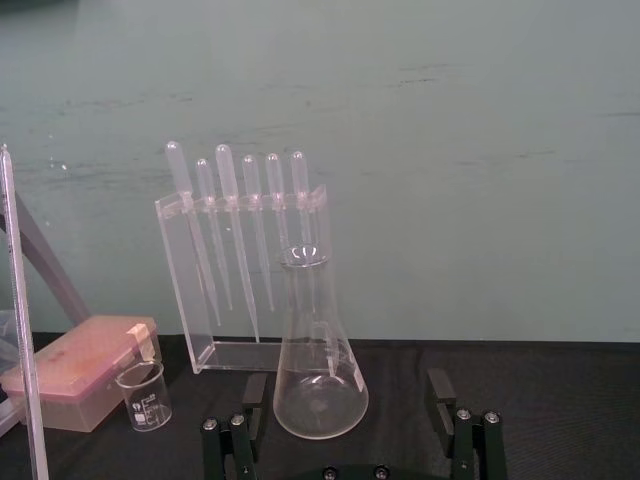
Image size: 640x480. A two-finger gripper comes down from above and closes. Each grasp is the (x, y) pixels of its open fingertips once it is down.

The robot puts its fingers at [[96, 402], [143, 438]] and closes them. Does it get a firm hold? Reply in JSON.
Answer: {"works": false, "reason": "slips"}

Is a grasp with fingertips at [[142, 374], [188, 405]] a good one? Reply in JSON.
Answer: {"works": true}

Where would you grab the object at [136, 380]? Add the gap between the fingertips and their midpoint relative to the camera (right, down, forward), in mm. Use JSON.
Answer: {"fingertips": [[112, 414], [181, 385]], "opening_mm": 61, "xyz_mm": [-162, 142, 361]}

